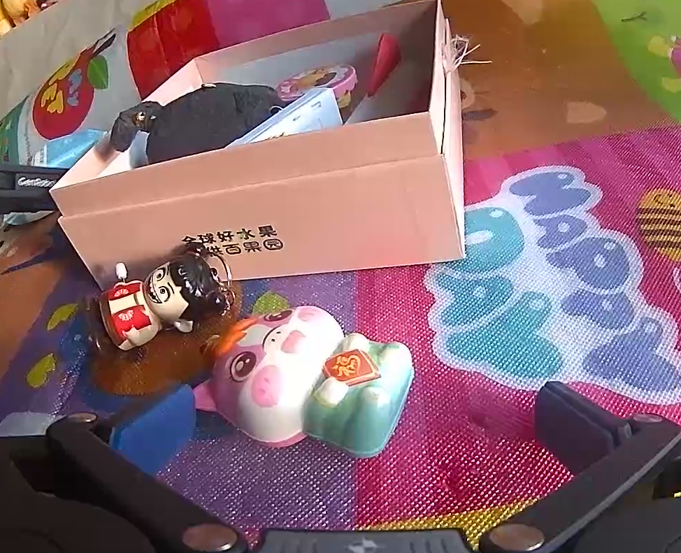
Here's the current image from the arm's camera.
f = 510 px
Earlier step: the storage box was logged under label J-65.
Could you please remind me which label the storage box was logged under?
J-65

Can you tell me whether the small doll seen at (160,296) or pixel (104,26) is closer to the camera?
small doll seen at (160,296)

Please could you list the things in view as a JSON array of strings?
["open pink box", "pink, white and teal animal toy", "small dark-haired figure in red", "black object in the box", "light blue item in the box", "red item in the box", "colorful printed mat", "gripper jaws"]

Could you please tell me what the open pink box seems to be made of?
Cardboard

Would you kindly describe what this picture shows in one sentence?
A gripper's two jaws are open in front of a cartoon animal toy and a small figure in red, with an open box of assorted items behind them on a colorful printed mat.

